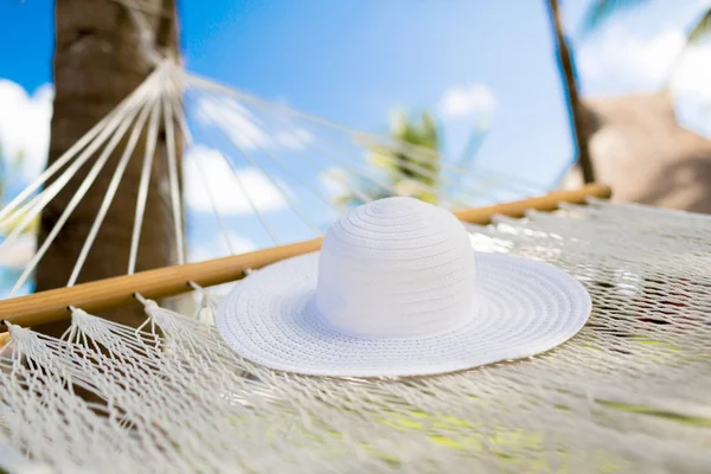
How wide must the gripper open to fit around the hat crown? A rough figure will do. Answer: ~177mm
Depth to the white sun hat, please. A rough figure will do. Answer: ~995mm
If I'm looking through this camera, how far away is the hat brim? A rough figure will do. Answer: ~974mm
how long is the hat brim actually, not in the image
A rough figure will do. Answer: ~431mm
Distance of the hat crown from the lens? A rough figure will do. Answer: ~992mm
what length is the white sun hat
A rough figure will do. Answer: ~417mm
